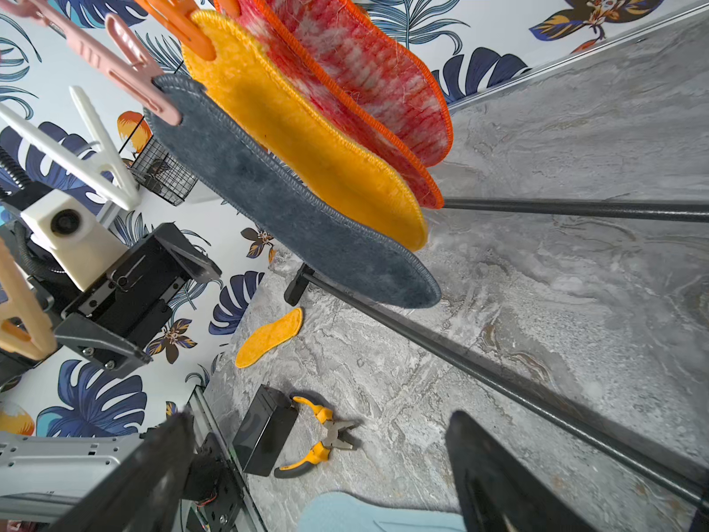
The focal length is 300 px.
Prompt: To aim the TCP right at the fuzzy pegged yellow-orange insole near <240, 78>, is that up or down in the image?
A. up
B. down
Response: A.

Prompt: Where is the fuzzy pegged yellow-orange insole near <240, 78> left-right relative to the gripper fingers, and how far?
A. 5.2 cm to the right
B. 5.2 cm to the left
Response: B.

Prompt: how far ahead of the gripper tips is the fuzzy pegged yellow-orange insole near <240, 78> along its axis
A. 9.6 cm
B. 3.9 cm
C. 6.1 cm
D. 15.2 cm
Response: D.

